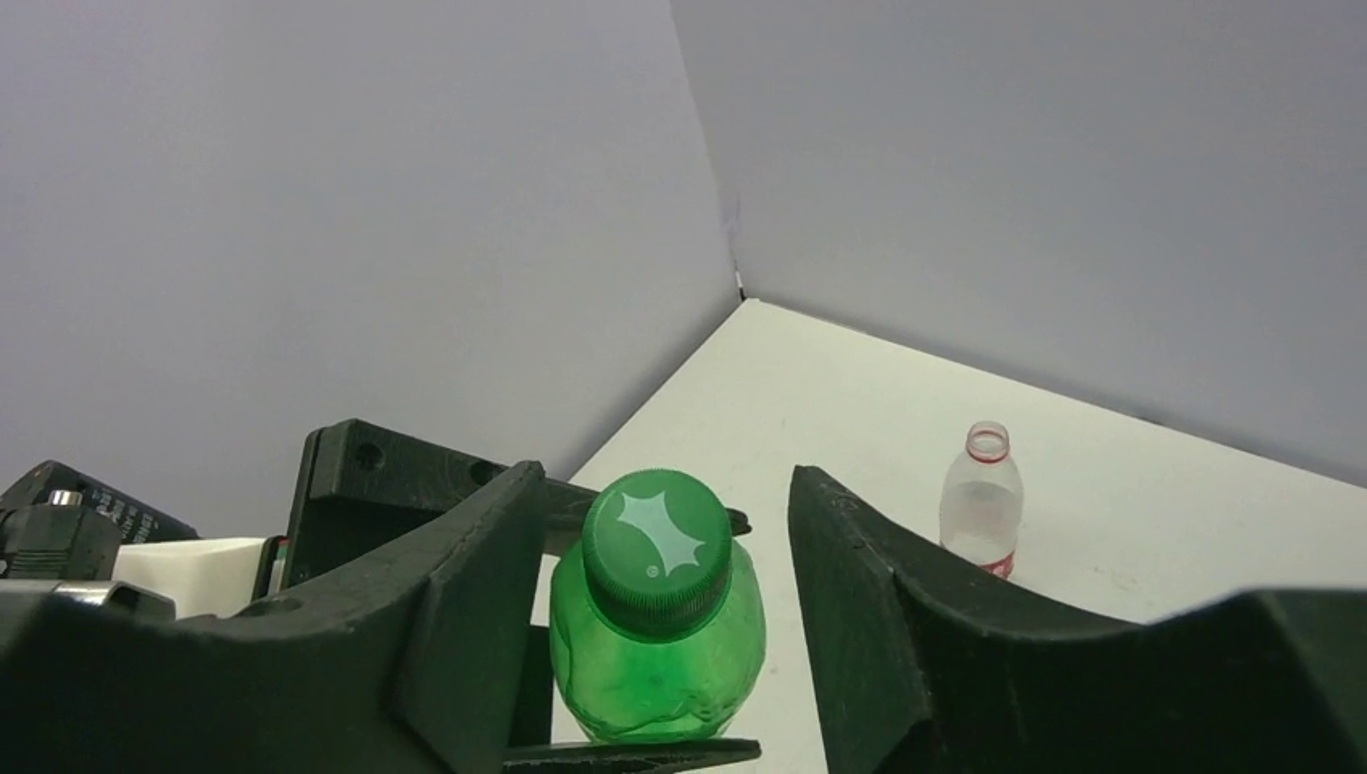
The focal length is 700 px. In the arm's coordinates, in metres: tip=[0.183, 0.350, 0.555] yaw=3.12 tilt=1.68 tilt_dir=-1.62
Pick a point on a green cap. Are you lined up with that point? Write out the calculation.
Green cap: at (656, 524)
Spot straight below the gripper: (664, 471)
Offset right in the image ≈ -0.002 m
Offset up in the image ≈ -0.013 m
Image right, in the arm's axes = (cos(yaw), sin(yaw)) = (cos(3.12), sin(3.12)) = (-1.000, 0.022)
Image up, in the arm's axes = (-sin(yaw), cos(yaw)) = (-0.022, -1.000)
Move = offset right · image right + offset up · image up = -0.002 · (-1.000, 0.022) + (-0.013) · (-0.022, -1.000) = (0.002, 0.013) m
Target = tip + move = (0.183, 0.350) + (0.002, 0.013) = (0.185, 0.363) m
Length of the move = √(0.002² + 0.013²) = 0.013 m
Lined up (within 0.02 m)? 0.013 < 0.02, so yes
